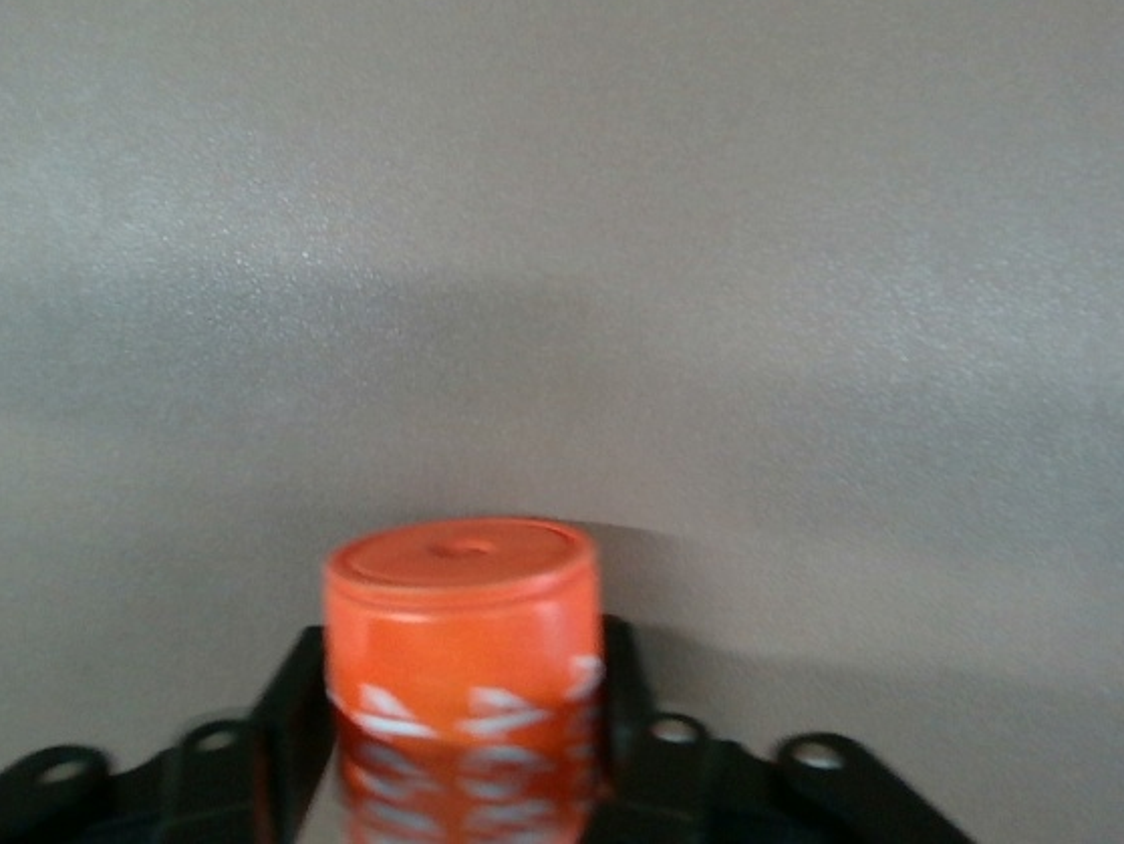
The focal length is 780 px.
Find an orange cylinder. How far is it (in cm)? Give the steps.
Position in the image: (464, 621)
Edge pixels: (327, 680), (599, 680)
Size in pixels = 599 - 327 = 272 px
True size ~ 4.4 cm
Depth = focal length * true size / size in pixels = 780 * 4.4 / 272 = 12.6 cm
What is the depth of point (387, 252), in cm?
15.4
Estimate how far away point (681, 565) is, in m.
0.150
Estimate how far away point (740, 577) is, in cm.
14.8
